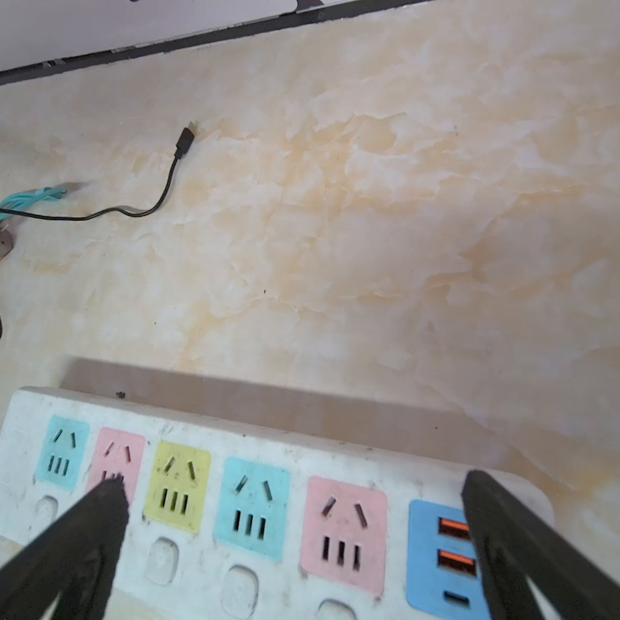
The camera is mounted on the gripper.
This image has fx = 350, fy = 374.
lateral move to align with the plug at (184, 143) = left: 8 centimeters
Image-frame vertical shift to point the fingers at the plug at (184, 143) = up
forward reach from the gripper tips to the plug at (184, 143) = 24 centimeters
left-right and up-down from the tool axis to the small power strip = left: 1 centimeter and down: 7 centimeters
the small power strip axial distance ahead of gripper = 3 centimeters
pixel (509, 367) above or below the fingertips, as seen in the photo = above
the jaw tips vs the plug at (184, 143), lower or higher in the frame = lower
